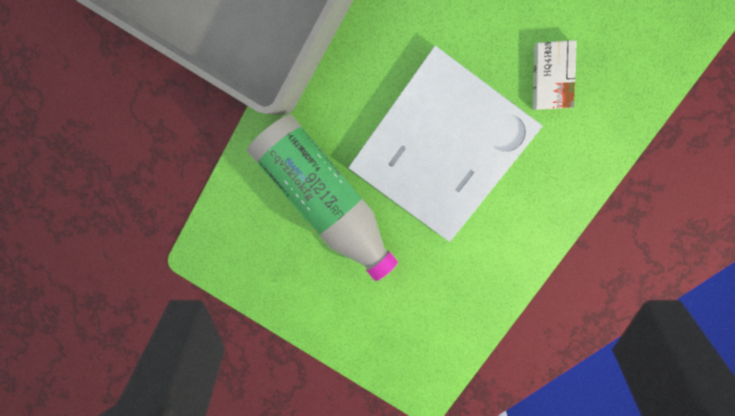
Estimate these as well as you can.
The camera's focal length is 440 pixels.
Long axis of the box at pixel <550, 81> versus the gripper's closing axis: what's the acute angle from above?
88 degrees
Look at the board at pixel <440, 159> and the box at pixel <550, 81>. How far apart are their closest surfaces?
0.8 centimetres
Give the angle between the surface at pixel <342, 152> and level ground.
0 degrees
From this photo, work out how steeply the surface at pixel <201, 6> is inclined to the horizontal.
0 degrees
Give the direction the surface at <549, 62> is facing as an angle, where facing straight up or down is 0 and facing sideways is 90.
0 degrees
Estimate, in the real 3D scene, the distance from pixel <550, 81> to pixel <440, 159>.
11.9 centimetres
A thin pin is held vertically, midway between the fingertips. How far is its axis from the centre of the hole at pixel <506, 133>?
9.7 centimetres
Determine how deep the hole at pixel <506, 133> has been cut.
0.5 centimetres
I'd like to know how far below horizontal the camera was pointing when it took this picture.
78 degrees
